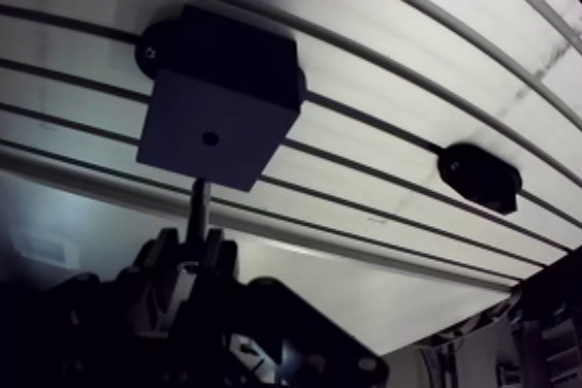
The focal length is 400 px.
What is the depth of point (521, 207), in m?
0.370
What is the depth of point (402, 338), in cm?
70.9
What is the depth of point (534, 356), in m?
3.260
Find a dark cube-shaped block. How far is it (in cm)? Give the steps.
Pixel: (227, 97)
Edge pixels: (155, 81), (294, 119)
Size in the image = sqrt((294 - 155)**2 + (119 - 81)**2) = 144 px
Actual size ~ 7.3 cm
Distance = focal length * actual size / size in the image = 400 * 7.3 / 144 = 20.3 cm
